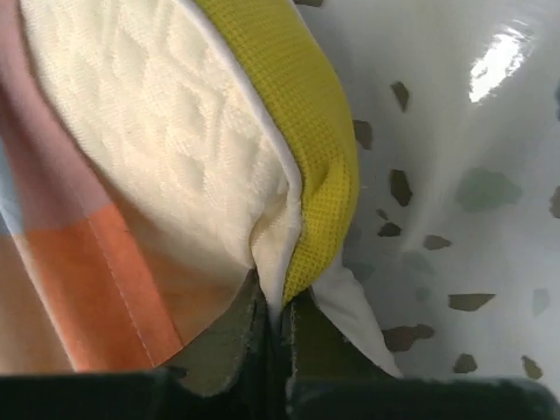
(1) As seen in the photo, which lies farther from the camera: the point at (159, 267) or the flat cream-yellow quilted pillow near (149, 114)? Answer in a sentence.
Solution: I think the point at (159, 267).
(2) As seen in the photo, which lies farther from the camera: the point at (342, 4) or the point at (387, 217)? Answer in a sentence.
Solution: I think the point at (387, 217).
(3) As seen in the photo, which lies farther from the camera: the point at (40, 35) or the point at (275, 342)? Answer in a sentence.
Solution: I think the point at (40, 35).
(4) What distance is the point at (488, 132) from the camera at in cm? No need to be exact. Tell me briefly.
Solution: Looks like 13 centimetres.
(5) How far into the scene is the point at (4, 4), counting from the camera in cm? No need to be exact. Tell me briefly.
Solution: Approximately 13 centimetres.
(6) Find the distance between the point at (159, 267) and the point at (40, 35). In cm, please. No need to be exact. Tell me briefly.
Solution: Somewhere around 8 centimetres.
